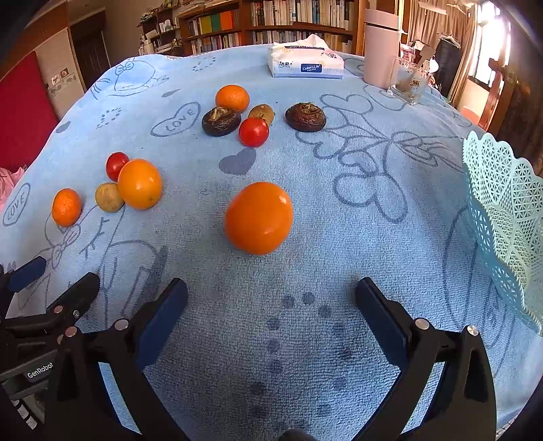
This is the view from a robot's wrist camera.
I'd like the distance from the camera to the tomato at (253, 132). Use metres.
~0.168 metres
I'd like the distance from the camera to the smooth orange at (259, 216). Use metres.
~0.105 metres
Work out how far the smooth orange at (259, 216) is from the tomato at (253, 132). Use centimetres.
~9.7 centimetres
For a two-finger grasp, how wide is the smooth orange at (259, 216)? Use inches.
~1.4 inches
